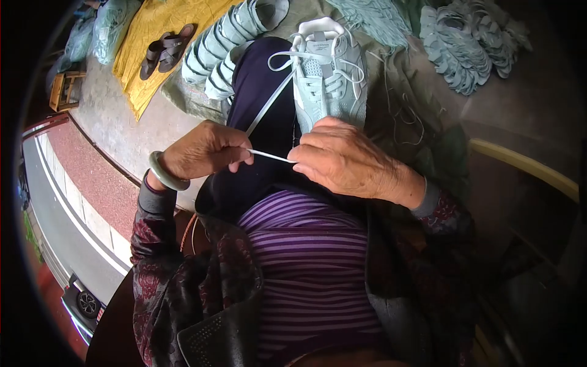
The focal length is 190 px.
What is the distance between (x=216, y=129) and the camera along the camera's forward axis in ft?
0.68

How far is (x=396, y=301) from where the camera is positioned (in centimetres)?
13.8

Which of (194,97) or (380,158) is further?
(194,97)

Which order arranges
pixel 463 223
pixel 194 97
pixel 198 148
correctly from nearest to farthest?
pixel 198 148
pixel 463 223
pixel 194 97

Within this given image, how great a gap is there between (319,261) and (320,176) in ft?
0.35

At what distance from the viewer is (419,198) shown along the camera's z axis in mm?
216

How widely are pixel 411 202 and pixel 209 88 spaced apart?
2.139ft

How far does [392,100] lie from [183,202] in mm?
1066

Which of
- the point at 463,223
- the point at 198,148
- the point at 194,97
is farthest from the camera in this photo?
the point at 194,97

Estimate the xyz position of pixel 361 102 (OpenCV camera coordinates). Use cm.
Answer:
(8.6, -12.5, 27.1)

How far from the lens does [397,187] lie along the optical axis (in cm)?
21.0

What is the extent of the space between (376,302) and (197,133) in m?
0.28

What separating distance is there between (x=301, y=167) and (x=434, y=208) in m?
0.20

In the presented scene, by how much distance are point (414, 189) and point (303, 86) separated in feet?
0.69

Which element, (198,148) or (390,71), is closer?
(198,148)

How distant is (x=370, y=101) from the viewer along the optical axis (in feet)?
2.25

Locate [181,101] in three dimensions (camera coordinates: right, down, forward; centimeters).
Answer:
(-51.9, -32.9, 59.6)

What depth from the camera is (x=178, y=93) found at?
1.902 feet

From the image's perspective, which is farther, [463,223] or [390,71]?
[390,71]

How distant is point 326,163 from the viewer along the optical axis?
0.648 ft

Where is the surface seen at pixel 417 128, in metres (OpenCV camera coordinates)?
(0.504, -0.242, 0.734)

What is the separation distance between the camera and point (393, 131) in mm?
746

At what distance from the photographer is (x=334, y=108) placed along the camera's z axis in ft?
0.83
